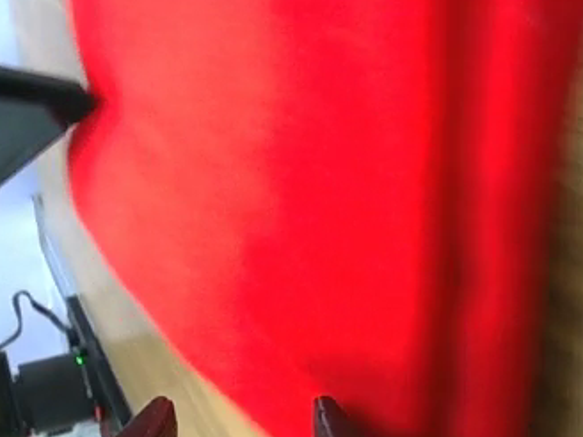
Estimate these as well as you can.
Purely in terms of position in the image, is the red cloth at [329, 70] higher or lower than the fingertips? higher
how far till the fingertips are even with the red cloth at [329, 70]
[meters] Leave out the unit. 0.042
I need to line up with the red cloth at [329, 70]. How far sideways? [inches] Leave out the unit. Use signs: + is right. 0.7
